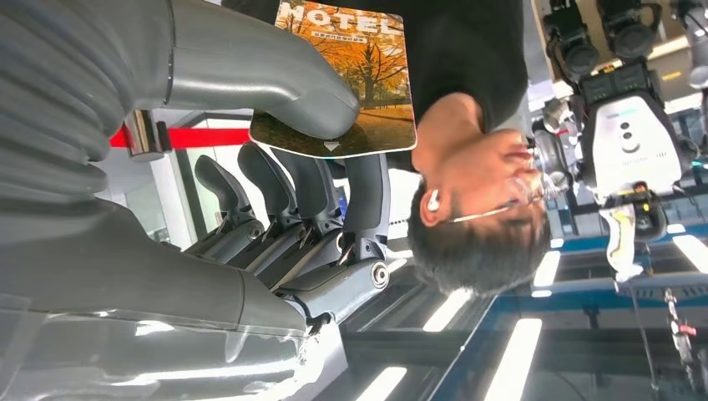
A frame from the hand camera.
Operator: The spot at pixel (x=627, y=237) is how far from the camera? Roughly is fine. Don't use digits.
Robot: Four feet.
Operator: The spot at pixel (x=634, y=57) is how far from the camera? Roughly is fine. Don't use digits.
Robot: Four feet.
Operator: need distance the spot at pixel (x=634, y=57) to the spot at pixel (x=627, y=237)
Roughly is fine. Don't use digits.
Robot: Two feet.
